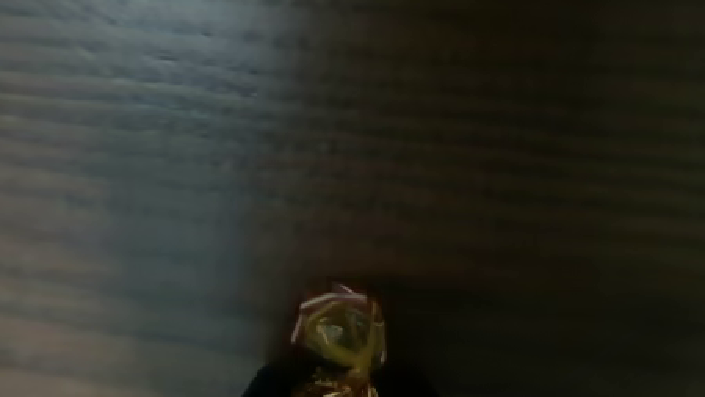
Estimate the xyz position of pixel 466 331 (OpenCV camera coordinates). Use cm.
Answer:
(2.0, 2.4, 9.1)

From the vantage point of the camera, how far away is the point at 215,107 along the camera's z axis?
0.257ft

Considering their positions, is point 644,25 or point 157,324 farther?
point 157,324

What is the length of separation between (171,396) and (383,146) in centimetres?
6.4

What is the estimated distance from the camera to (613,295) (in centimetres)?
8.8

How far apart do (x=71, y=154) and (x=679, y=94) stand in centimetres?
9.4

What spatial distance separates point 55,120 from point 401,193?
55mm

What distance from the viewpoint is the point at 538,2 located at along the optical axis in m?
0.07

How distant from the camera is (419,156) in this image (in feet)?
0.26

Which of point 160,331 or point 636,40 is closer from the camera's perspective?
point 636,40

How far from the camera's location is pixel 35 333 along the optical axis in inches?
3.73

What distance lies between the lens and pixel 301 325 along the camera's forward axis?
0.09 m

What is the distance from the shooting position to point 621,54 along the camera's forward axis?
74mm

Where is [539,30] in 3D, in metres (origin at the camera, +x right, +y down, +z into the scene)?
(0.027, -0.024, 0.073)

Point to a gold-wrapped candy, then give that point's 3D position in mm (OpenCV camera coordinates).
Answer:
(337,336), at (-2, 23, 86)

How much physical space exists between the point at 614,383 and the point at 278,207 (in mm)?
70

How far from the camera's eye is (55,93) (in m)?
0.08
